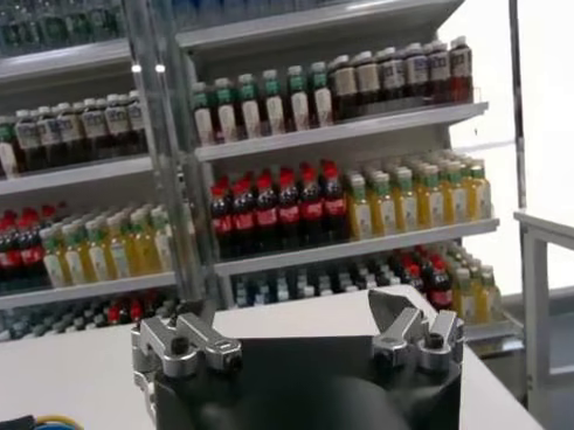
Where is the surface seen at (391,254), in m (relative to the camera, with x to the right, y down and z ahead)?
(0.369, 0.139, 1.376)

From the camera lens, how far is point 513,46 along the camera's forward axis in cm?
105.0

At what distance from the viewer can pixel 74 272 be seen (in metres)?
1.207

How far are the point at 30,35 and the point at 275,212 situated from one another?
0.917 m

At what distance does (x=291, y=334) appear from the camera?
56.0 cm

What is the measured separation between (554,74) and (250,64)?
3.883 ft

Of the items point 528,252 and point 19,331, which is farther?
point 19,331

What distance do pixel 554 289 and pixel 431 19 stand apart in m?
1.335

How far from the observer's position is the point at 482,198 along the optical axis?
117.2 centimetres

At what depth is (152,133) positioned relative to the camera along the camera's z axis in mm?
1041

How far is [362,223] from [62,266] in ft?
3.122

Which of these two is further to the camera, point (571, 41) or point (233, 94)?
point (571, 41)

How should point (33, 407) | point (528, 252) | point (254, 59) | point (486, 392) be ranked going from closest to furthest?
point (486, 392), point (33, 407), point (528, 252), point (254, 59)

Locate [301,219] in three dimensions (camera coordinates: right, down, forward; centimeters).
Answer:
(4.3, 1.3, 120.3)

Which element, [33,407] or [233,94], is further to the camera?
[233,94]

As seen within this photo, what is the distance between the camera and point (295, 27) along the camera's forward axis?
3.735ft

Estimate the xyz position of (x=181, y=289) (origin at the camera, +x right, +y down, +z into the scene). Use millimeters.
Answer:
(-302, 213, 1106)

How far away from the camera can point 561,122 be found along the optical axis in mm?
1544

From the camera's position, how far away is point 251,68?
141.9 cm

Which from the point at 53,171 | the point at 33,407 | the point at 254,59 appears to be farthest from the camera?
the point at 254,59

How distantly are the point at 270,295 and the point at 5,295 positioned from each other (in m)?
0.845

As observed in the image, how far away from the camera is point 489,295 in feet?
3.900

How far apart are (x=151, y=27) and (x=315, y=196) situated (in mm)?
639
